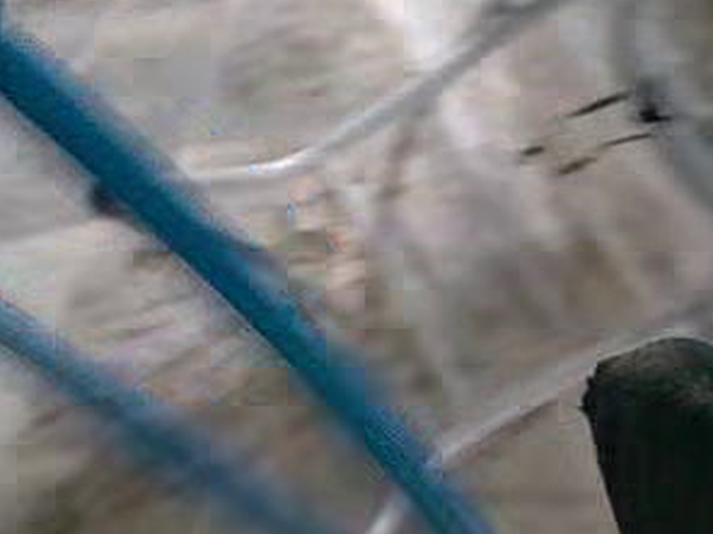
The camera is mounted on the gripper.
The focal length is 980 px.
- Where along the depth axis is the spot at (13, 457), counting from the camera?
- About 849 mm
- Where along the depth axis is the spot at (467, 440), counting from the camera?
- About 1005 mm
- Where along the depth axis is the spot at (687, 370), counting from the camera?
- About 94 mm
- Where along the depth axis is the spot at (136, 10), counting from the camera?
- About 1179 mm
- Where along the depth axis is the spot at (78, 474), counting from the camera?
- About 877 mm
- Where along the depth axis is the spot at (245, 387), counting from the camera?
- About 1034 mm
